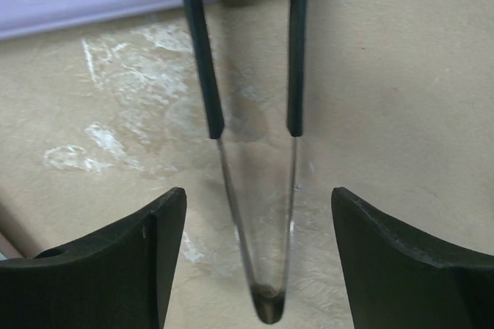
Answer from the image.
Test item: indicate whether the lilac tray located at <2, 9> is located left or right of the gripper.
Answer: Left
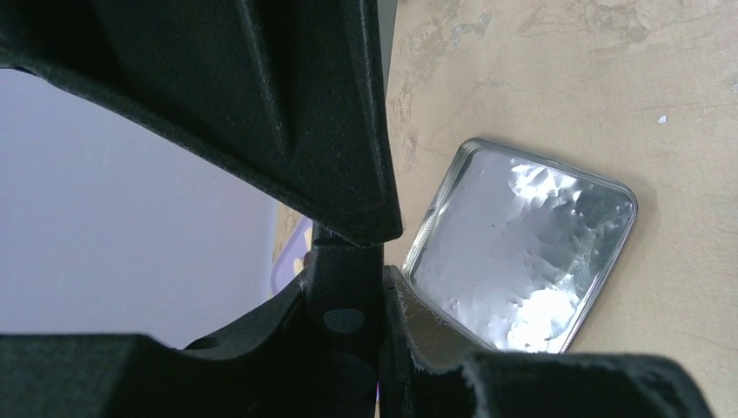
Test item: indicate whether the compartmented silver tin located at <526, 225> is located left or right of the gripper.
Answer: Right
